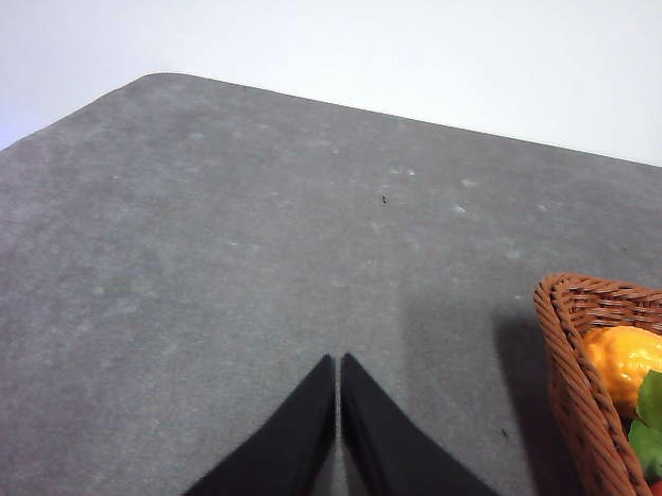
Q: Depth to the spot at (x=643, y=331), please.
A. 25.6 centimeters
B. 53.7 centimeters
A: A
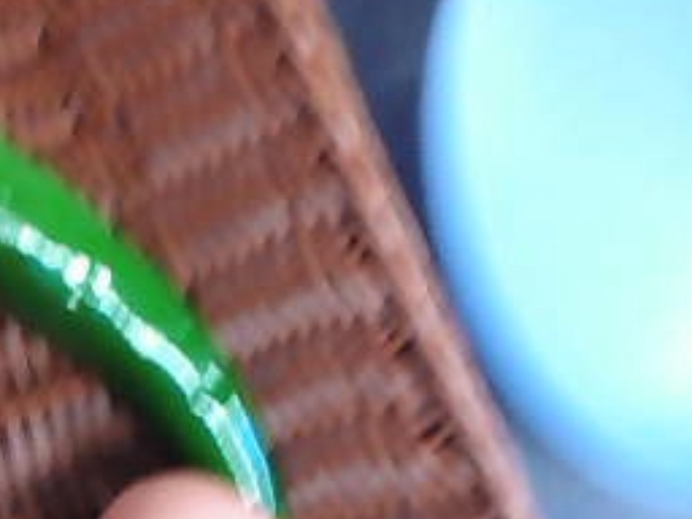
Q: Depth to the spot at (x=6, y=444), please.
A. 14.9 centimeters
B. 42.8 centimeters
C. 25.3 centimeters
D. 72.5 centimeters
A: C
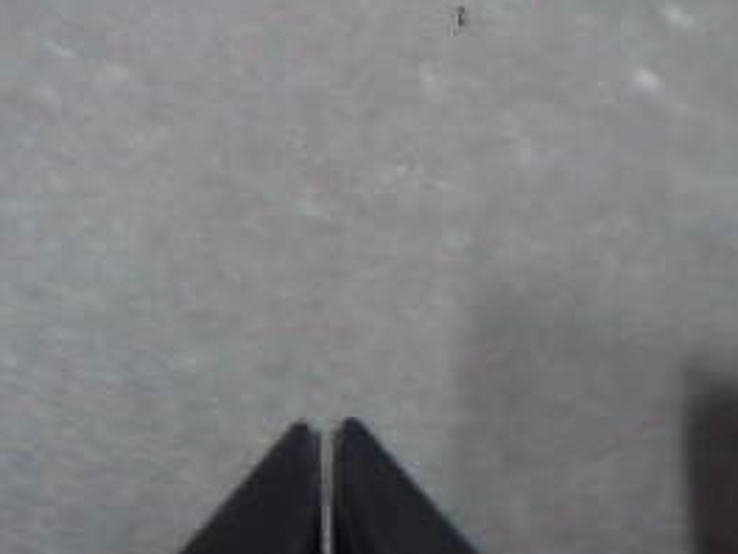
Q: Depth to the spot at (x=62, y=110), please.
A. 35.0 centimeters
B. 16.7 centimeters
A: A
